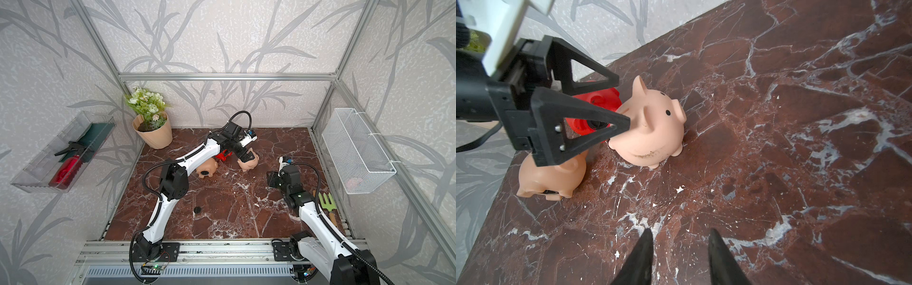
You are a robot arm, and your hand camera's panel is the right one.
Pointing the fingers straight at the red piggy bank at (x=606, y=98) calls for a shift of 149 mm to the left and 18 mm up.
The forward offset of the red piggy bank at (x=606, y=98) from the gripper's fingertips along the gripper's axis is 263 mm.
